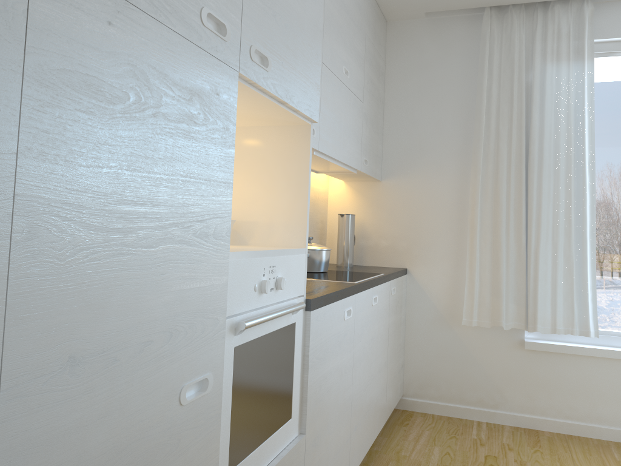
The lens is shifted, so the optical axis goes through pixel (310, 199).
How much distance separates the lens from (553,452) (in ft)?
9.83

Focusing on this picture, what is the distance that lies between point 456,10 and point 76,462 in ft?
11.9

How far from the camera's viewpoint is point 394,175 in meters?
3.77

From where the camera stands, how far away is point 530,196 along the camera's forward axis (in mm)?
3369

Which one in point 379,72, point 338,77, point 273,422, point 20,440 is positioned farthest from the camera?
point 379,72

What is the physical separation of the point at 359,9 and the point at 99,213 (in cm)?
263

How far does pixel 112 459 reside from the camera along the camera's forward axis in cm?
88

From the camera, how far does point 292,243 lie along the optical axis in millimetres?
1825

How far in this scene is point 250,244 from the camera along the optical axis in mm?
1877

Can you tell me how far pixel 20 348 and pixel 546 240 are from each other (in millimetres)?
3196

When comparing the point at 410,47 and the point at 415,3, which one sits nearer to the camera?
the point at 415,3

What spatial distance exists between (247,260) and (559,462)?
2.45m

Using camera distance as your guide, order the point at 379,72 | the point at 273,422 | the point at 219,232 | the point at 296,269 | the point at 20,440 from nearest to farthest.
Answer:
the point at 20,440
the point at 219,232
the point at 273,422
the point at 296,269
the point at 379,72

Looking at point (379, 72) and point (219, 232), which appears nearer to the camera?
point (219, 232)

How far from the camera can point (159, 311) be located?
1.00 metres

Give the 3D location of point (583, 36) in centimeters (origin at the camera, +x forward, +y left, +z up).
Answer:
(336, -171, 102)

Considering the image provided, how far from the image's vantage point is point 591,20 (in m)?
3.40

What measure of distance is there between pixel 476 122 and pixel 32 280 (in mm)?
3241

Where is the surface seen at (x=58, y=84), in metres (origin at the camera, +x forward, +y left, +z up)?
(0.76, 0.36, 0.16)

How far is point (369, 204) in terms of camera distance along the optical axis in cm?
381

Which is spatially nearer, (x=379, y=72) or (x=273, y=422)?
(x=273, y=422)

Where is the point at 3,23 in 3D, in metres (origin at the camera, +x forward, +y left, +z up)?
(0.67, 0.39, 0.22)

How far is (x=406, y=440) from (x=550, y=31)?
2.67 m
